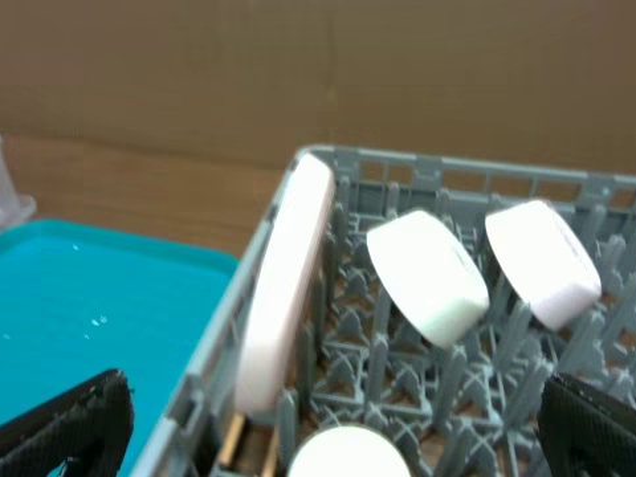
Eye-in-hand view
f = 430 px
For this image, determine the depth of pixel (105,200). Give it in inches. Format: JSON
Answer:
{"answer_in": 23.3}
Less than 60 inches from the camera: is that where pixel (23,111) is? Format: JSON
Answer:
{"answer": true}
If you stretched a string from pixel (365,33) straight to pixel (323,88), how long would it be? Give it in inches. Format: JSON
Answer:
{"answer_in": 3.5}
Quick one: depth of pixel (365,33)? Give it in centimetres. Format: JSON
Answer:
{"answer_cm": 53.3}
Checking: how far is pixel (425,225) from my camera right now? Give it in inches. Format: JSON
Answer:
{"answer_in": 13.6}
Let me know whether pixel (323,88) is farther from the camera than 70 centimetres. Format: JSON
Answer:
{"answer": false}
